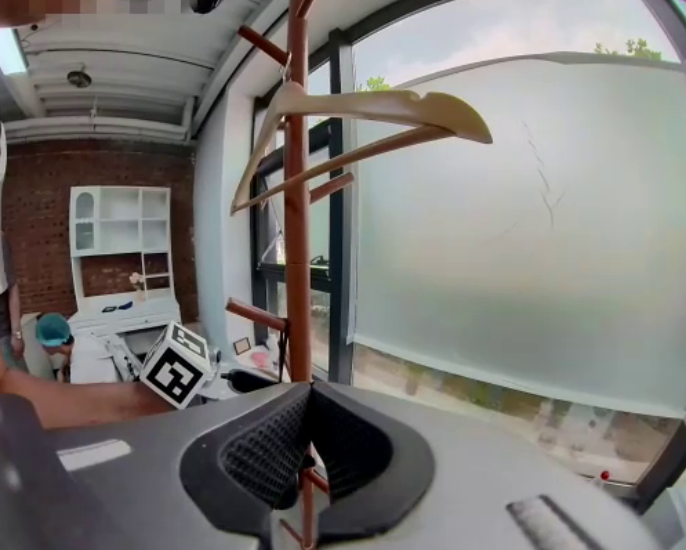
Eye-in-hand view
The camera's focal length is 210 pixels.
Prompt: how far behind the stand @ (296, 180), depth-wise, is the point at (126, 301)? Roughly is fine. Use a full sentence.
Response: Along the optical axis, the point at (126, 301) is offset behind the stand @ (296, 180) by 1150mm.

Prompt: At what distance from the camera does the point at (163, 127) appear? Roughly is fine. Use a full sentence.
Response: Seen from the camera, the point at (163, 127) lies at a depth of 1399mm.

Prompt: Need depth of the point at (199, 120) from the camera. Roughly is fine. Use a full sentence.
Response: The distance between the lens and the point at (199, 120) is 1657mm.

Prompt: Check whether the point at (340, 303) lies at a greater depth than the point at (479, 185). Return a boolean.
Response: true

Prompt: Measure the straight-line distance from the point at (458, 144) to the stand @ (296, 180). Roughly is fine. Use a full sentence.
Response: Going straight from the point at (458, 144) to the stand @ (296, 180) covers 840mm.

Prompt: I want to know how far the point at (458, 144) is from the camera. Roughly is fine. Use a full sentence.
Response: By my estimate, the point at (458, 144) is 713mm from the camera.

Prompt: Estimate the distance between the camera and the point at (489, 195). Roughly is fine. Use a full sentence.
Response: The estimated depth of the point at (489, 195) from the camera is 680mm.

